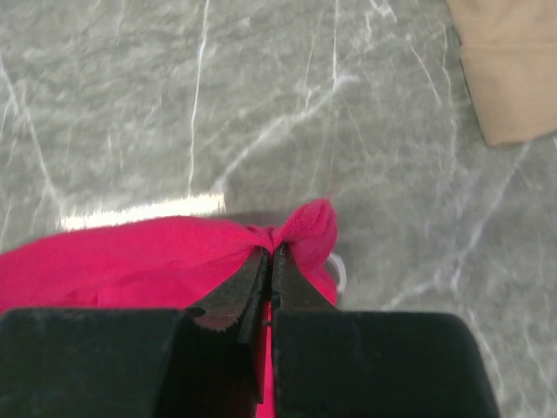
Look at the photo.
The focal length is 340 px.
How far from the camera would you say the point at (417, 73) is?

29cm

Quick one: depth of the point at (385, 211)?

29cm

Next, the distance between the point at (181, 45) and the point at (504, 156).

29cm

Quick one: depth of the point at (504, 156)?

29cm

